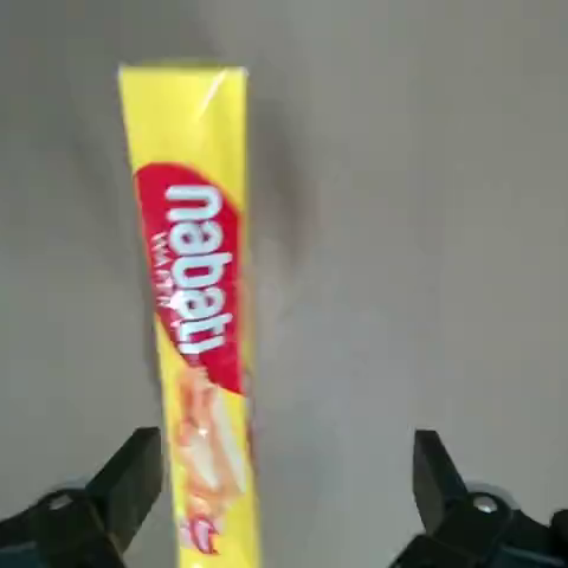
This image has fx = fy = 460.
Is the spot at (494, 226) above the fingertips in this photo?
yes
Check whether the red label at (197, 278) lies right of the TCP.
no
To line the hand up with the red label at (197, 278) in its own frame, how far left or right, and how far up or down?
left by 0.032 m, up by 0.054 m
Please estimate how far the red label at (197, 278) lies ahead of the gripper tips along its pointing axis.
0.007 m
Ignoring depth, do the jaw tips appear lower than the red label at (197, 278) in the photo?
yes
